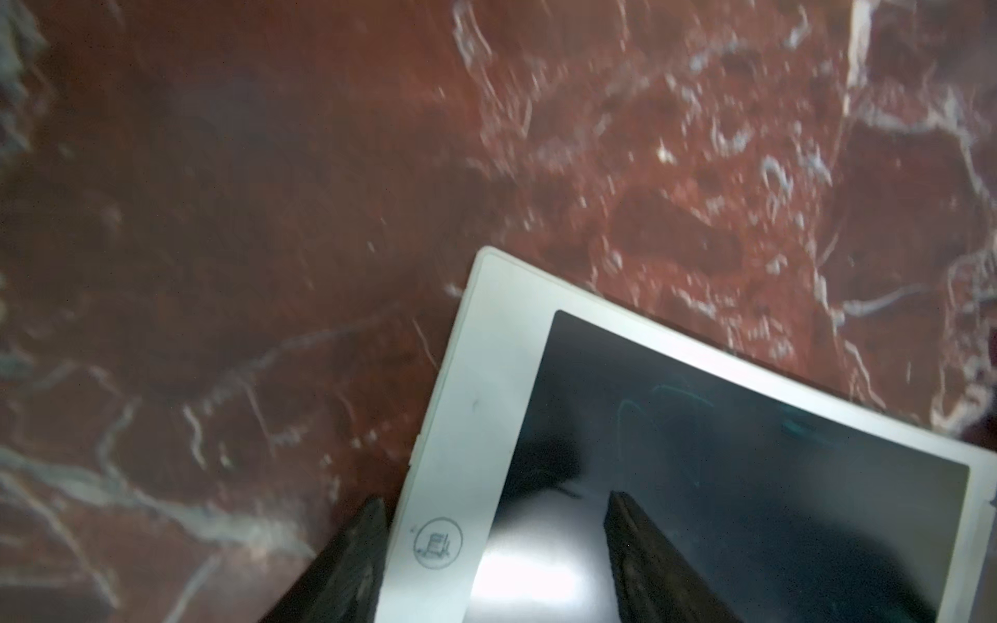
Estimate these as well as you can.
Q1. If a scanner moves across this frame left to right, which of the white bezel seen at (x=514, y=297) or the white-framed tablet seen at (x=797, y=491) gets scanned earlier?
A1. The white bezel

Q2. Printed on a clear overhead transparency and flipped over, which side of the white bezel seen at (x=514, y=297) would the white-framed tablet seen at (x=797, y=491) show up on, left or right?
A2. Left

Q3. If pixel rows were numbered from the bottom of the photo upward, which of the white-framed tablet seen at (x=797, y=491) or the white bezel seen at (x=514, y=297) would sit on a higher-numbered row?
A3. The white bezel

